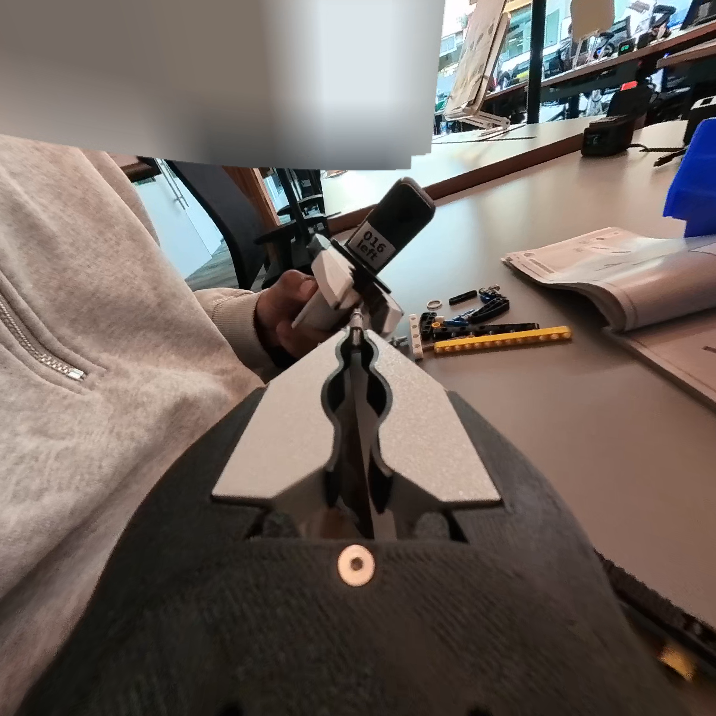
checking depth order, the spot at (32, 675) or the yellow beam @ (503, 339) nearer the camera?
the spot at (32, 675)

Depth difference? the spot at (486, 138) vs. the open instruction booklet @ (619, 271). Measure in mm. No need to be exact.
822 mm

Depth to the spot at (657, 194), please. Measure in mm. No need to be exact.
386 mm

Could you check which is nearer to the camera, the spot at (325, 449) or the spot at (616, 0)?
the spot at (325, 449)

